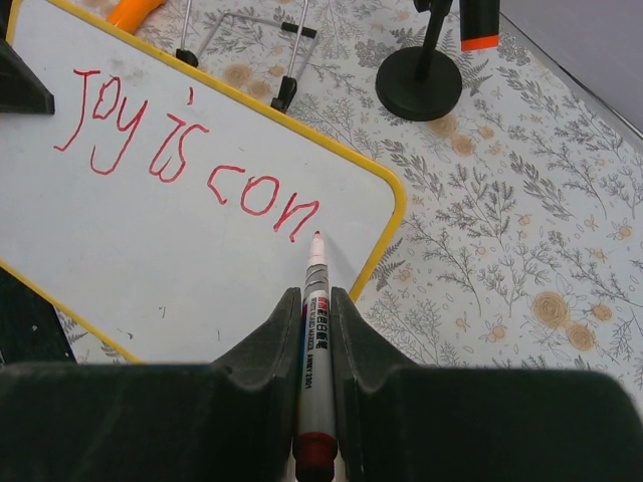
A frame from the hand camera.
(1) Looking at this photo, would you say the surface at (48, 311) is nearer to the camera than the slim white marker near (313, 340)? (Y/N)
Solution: N
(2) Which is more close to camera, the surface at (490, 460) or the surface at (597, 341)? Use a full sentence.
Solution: Comparing the surface at (490, 460) with the surface at (597, 341), the nearer to the camera is the surface at (490, 460).
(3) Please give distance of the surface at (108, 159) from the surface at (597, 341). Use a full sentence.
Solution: The vector from the surface at (108, 159) to the surface at (597, 341) has a length of 0.50 meters.
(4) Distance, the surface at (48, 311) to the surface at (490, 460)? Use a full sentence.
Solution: A straight line from the surface at (48, 311) to the surface at (490, 460) would be 0.53 meters long.
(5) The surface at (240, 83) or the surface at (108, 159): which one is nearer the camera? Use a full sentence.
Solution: Comparing the surface at (240, 83) and the surface at (108, 159), the smaller distance from the camera belongs to the surface at (108, 159).
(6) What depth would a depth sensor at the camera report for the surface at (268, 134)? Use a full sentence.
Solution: The image puts the surface at (268, 134) at a depth of 0.24 meters.
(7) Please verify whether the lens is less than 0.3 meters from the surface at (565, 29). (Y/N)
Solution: N
